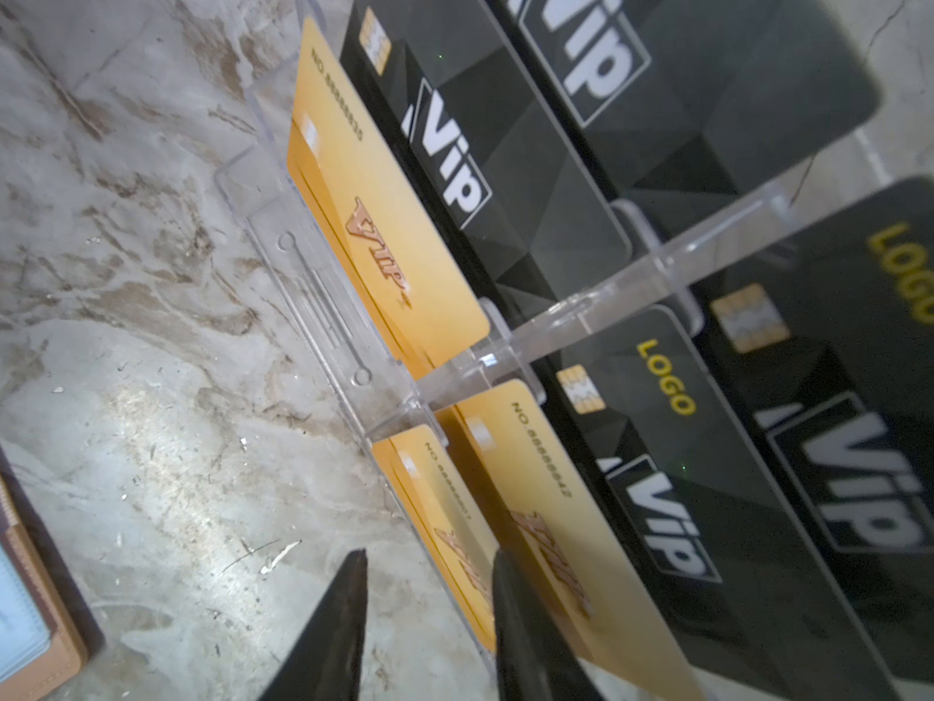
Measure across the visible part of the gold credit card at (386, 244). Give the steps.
True size ≈ 8.4 cm
Endpoints: (296, 88), (452, 357)
Apparent size = √((452 − 296)² + (357 − 88)²) = 311 px
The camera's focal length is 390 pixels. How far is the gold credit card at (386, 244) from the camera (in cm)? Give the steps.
Distance = focal length × true size ÷ apparent size = 390 × 8.4 ÷ 311 = 10.5 cm
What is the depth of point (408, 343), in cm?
12.6
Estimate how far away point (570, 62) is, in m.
0.08
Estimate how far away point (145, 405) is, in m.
0.16
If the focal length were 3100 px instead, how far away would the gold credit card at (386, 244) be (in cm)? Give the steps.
Distance = focal length × true size ÷ apparent size = 3100 × 8.4 ÷ 311 = 83.7 cm
